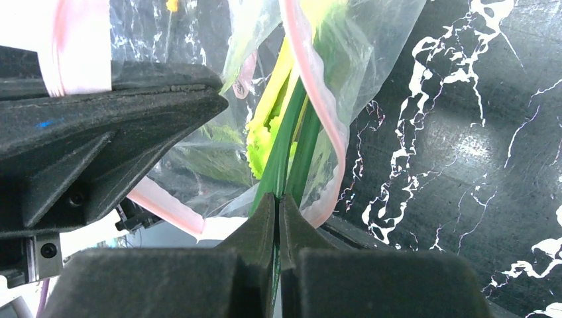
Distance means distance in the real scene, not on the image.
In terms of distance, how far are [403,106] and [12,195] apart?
0.283 metres

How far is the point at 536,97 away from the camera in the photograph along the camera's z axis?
0.217 m

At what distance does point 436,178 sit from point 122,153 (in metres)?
0.270

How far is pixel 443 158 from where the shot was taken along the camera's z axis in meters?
0.268

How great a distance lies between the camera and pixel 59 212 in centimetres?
11.1

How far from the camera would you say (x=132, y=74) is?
0.091 m

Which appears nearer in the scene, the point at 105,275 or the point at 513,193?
the point at 105,275

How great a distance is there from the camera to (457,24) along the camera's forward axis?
233mm

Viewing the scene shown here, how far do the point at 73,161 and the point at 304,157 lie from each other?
0.315 feet

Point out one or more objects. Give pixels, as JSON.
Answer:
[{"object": "long green stalk", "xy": [291, 132]}]

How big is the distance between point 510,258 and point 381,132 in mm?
162

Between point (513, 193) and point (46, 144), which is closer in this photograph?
point (46, 144)

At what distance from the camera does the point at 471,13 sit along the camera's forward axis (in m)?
0.225

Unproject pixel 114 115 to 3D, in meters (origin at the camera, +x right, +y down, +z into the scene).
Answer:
(-0.047, -0.013, 0.081)

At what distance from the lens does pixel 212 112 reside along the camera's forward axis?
10.5 cm

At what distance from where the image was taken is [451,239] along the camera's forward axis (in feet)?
0.932

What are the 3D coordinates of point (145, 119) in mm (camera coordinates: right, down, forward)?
(-43, -13, 90)
